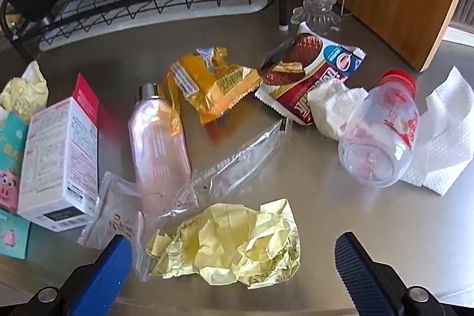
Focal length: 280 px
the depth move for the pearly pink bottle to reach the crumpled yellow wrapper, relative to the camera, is closer
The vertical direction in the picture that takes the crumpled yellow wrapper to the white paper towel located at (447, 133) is up.
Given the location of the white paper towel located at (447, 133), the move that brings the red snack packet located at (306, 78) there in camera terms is 117 mm right, 54 mm down and 61 mm back.
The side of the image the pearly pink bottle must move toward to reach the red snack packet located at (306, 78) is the right.
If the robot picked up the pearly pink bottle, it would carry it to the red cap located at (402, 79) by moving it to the right in the frame.
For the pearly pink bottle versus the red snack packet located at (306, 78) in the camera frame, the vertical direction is down.
